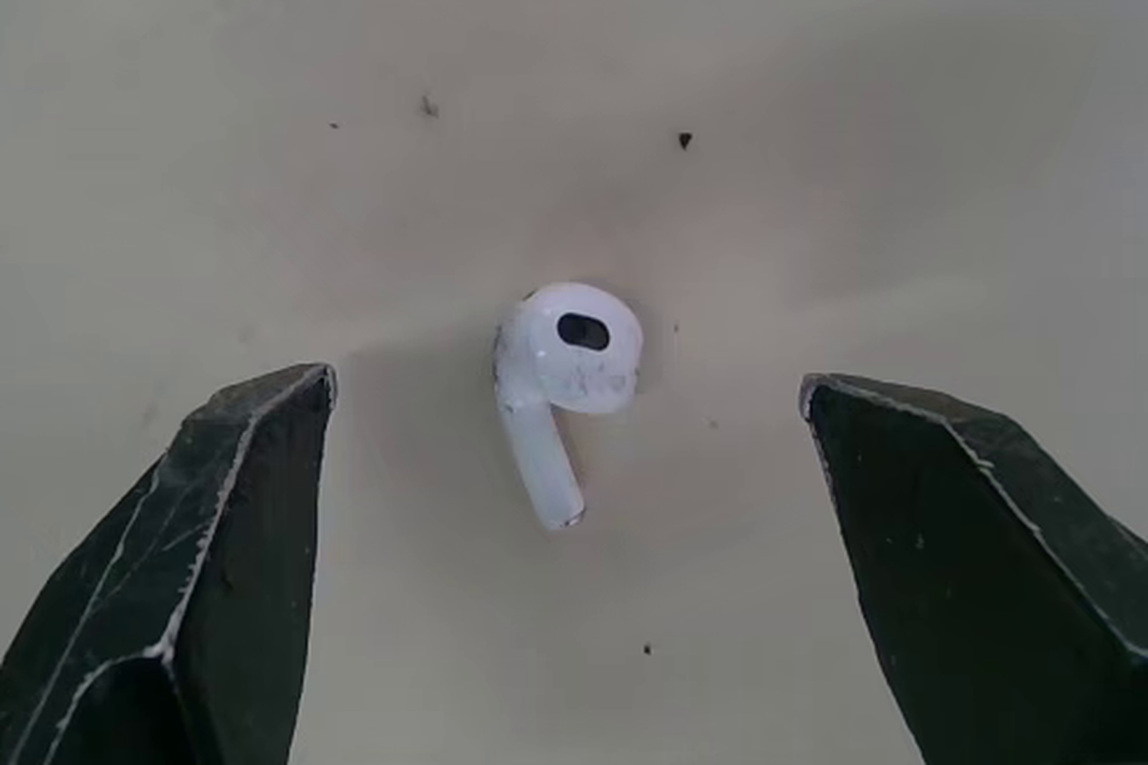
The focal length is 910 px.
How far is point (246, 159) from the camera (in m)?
0.12
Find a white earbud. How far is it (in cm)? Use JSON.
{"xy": [568, 348], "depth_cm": 11.2}
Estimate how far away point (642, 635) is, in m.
0.12
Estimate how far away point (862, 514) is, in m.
0.09
